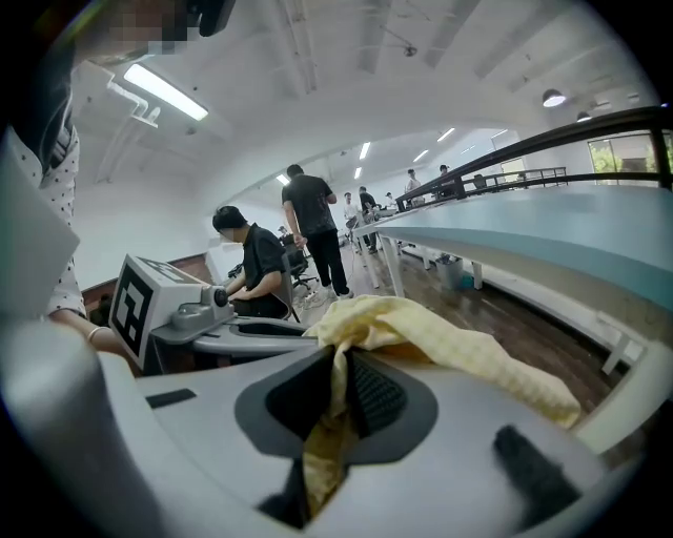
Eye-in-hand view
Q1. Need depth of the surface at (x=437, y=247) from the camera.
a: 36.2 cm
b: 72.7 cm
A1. a

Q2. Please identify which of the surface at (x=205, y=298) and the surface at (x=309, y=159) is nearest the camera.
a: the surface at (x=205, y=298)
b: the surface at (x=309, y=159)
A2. a

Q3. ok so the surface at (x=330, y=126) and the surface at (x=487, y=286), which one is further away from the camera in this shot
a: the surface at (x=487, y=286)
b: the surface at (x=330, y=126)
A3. b

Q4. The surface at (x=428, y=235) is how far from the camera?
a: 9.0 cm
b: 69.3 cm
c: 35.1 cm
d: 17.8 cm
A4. c

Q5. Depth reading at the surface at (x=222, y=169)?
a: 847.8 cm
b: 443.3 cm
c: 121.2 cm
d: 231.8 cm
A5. d

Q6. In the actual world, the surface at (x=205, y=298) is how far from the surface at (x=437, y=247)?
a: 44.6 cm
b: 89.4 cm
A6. a

